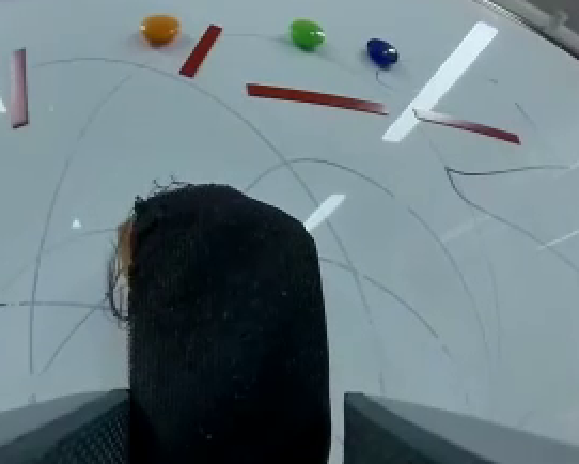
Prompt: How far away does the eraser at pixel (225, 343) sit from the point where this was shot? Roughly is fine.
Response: roughly 10 cm

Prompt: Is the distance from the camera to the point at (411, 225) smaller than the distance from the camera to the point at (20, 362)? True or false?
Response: false

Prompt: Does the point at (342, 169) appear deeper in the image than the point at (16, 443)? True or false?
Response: true

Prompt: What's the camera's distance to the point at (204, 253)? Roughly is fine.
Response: roughly 10 cm

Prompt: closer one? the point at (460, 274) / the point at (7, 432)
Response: the point at (7, 432)

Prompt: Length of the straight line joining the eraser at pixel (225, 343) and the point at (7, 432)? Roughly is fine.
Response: roughly 7 cm

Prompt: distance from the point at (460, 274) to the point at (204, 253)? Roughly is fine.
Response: roughly 17 cm

